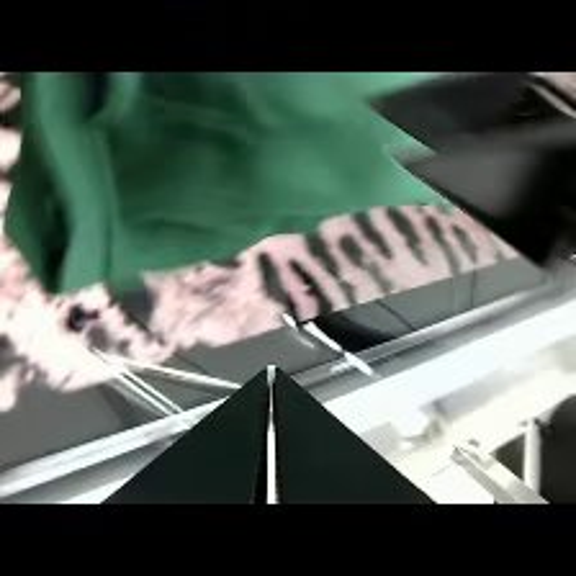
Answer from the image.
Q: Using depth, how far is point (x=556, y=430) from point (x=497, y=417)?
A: 8.4 centimeters
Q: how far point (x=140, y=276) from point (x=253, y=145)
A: 11.5 centimeters
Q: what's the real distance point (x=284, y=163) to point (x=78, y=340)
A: 18.0 centimeters
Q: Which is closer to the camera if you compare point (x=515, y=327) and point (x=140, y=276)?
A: point (x=140, y=276)
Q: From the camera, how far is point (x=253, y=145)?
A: 41.0 centimeters
